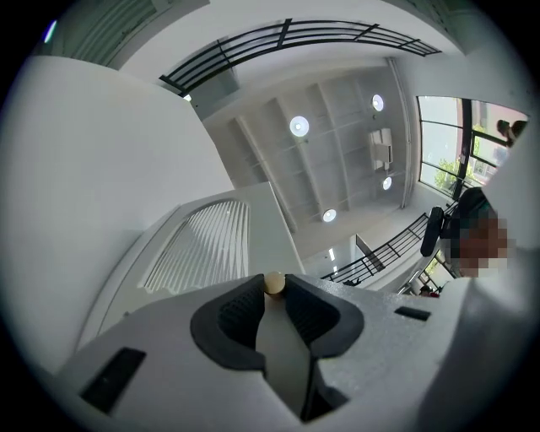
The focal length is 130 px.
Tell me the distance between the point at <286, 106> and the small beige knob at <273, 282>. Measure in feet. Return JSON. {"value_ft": 15.9}
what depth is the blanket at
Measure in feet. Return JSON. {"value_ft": null}
